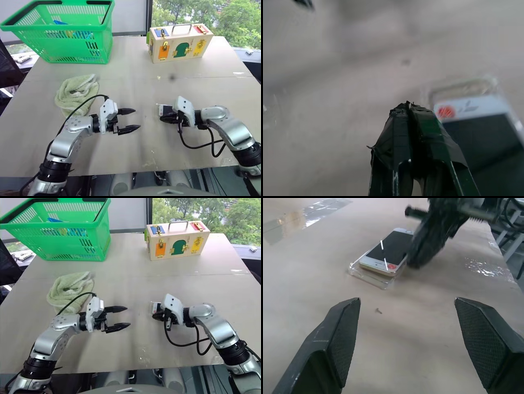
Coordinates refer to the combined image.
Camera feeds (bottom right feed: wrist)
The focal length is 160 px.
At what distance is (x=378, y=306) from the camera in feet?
0.528

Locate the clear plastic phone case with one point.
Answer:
(369, 273)

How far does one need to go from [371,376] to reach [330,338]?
6.4 cm

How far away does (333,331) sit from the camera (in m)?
0.064

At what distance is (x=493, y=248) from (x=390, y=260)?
0.240 metres

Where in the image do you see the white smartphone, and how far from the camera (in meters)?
[387, 251], 0.227 meters

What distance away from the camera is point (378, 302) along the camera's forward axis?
165 millimetres

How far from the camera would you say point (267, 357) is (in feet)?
0.355

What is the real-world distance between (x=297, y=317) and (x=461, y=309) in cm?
12.8

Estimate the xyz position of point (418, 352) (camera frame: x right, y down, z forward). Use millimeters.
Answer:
(20, 45, 130)

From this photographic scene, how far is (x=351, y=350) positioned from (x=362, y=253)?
6.65 inches

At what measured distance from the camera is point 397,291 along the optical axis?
0.182 m

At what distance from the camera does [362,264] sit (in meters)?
0.200

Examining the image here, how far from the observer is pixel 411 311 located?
16.4cm

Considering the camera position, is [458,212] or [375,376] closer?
[375,376]

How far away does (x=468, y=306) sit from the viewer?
87mm

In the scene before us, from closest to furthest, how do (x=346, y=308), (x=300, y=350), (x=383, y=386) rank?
(x=300, y=350) → (x=346, y=308) → (x=383, y=386)

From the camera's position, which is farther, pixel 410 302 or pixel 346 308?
pixel 410 302

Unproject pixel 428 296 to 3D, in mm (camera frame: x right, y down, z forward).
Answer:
(39, 0, 184)
